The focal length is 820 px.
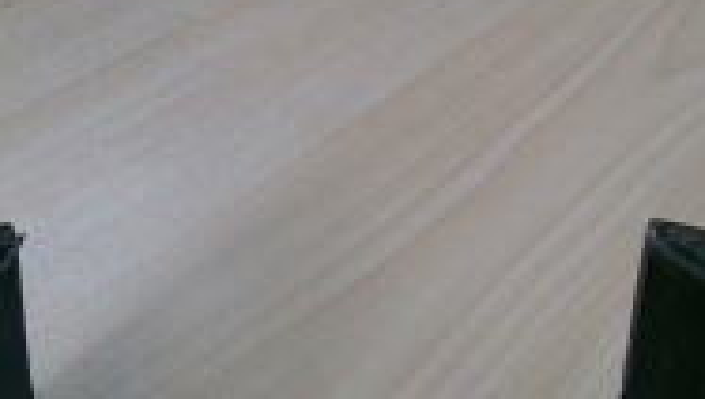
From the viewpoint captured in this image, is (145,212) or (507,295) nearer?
(145,212)

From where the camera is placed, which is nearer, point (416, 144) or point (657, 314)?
point (657, 314)

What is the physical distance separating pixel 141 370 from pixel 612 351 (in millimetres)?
98

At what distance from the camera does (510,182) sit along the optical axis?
0.616 ft

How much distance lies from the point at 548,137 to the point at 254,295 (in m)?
0.09

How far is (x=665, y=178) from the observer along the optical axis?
20.9cm

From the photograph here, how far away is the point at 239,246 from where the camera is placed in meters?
0.15

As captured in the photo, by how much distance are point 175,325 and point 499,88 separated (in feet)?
0.33

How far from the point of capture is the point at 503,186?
18.6 cm

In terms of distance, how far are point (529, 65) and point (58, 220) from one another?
0.12 meters

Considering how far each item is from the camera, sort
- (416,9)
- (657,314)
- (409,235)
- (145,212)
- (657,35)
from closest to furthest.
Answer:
(657,314)
(145,212)
(409,235)
(416,9)
(657,35)

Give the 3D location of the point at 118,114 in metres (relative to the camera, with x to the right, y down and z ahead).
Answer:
(-0.046, -0.017, 0.155)

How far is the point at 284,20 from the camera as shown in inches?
7.23

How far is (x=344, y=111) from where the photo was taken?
178 mm

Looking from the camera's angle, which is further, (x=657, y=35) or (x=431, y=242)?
(x=657, y=35)

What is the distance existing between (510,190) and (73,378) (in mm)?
104

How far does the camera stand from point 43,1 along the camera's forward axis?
0.524ft

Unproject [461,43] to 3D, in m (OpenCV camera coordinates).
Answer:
(0.025, -0.038, 0.203)

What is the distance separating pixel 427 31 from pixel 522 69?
2.6cm

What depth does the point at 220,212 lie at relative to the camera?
0.506ft

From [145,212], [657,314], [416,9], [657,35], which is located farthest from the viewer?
[657,35]

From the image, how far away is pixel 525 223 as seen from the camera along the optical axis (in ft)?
0.60

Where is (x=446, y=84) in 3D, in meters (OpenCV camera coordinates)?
(0.021, -0.026, 0.194)
